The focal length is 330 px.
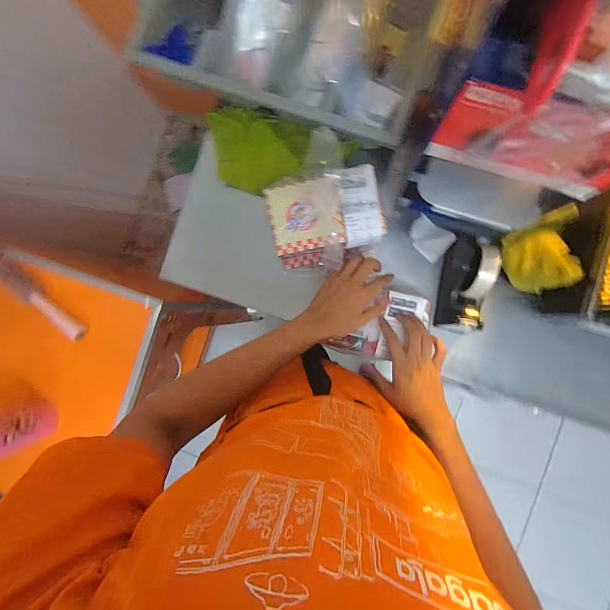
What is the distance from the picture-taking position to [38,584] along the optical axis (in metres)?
0.163

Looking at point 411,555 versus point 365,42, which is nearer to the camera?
point 411,555

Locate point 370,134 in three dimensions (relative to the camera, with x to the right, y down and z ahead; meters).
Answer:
(0.114, -0.296, 0.565)

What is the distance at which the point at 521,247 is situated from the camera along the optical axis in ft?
1.817

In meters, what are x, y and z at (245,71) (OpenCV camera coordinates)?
(-0.112, -0.436, 0.608)

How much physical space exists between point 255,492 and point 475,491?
355mm

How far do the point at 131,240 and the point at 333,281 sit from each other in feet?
4.935

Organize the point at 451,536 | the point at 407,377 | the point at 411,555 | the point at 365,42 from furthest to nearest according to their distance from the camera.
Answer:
the point at 365,42 → the point at 407,377 → the point at 451,536 → the point at 411,555

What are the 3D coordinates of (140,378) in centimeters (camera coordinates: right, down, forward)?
(-32.5, 14.5, 64.2)

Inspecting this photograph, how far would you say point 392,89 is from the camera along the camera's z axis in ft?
2.011

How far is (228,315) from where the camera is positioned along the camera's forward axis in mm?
990

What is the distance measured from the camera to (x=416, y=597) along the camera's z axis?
18.5 centimetres

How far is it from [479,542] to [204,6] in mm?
953

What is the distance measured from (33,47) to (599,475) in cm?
274.2

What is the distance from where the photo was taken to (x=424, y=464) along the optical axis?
35.0 cm

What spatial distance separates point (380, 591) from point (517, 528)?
1.878 metres

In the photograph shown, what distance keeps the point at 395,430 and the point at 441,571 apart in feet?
0.553

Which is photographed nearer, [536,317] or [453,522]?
[453,522]

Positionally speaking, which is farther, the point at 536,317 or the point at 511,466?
the point at 511,466

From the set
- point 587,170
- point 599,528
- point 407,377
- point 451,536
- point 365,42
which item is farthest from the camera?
point 599,528

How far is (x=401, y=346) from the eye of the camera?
0.511m

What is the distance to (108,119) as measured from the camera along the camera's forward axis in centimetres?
142.1

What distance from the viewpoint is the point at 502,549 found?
389 millimetres
